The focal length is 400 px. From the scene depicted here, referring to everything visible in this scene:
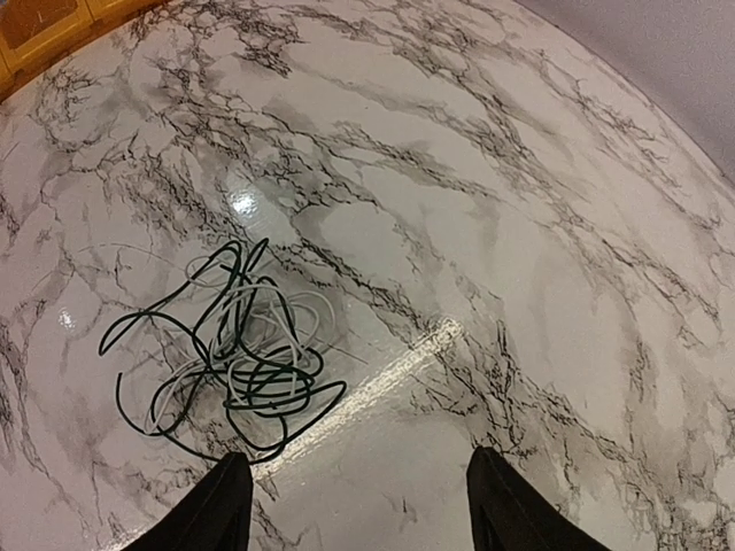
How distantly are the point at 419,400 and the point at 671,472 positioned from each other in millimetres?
179

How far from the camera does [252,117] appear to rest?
0.925 ft

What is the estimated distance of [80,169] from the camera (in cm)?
26.3

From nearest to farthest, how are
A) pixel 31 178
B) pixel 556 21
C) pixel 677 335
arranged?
pixel 677 335 → pixel 31 178 → pixel 556 21

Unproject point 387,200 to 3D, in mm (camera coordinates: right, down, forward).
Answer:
(19, -46, 250)

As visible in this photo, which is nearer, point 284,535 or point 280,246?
point 284,535

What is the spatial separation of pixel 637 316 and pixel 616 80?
10.82 inches

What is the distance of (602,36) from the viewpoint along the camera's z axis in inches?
13.57

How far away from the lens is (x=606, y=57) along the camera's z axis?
0.352 meters

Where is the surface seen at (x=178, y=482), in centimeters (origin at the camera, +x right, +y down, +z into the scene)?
(-9.6, 11.2, 17.6)

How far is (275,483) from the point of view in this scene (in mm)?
179

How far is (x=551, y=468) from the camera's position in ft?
0.595

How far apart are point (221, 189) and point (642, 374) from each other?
0.303 metres

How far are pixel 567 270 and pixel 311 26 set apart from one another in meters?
0.321

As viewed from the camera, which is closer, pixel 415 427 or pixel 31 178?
pixel 415 427

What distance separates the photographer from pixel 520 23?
362mm

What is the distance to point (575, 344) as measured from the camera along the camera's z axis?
21.1cm

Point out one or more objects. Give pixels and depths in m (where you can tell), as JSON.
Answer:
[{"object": "marble table", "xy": [551, 230], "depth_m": 0.244}, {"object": "cables", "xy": [224, 344]}]
